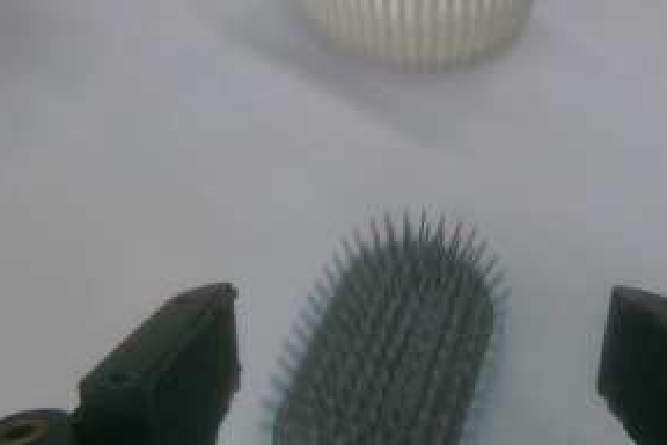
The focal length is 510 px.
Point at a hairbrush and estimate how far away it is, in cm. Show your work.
Pixel: (374, 411)
Edge pixels: (281, 363), (477, 418)
Apparent span = √((477 - 281)² + (418 - 363)²) = 204 px
Real span ≈ 7.9 cm
Distance from the camera = focal length × real span / apparent span = 510 × 7.9 / 204 = 19.8 cm
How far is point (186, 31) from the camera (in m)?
0.312
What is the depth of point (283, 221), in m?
0.237
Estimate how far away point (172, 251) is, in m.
0.232
